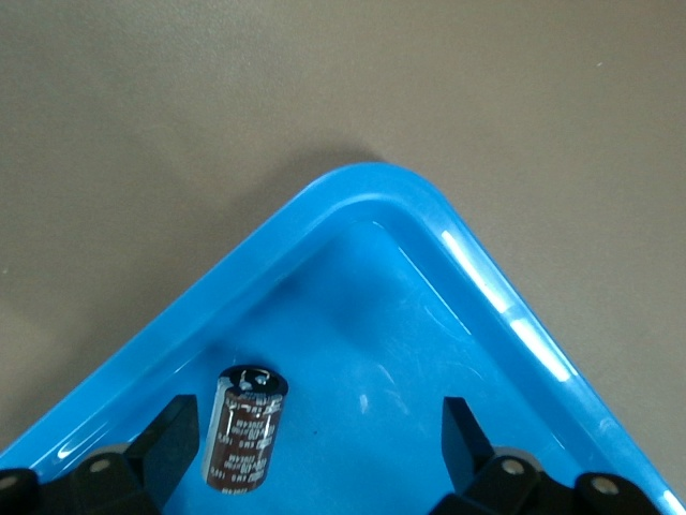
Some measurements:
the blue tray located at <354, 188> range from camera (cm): 15
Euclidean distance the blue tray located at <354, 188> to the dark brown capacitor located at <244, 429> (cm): 11
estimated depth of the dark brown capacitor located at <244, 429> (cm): 17
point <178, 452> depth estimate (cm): 13
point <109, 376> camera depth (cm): 16
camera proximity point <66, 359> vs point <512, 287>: point <512, 287>
